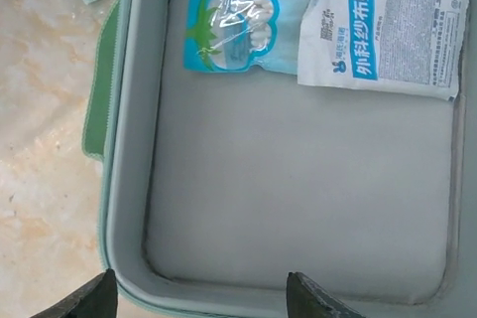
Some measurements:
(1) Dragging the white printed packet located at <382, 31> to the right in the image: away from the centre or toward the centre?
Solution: Away from the centre
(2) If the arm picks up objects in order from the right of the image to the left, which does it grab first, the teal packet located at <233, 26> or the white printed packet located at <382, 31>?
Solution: The white printed packet
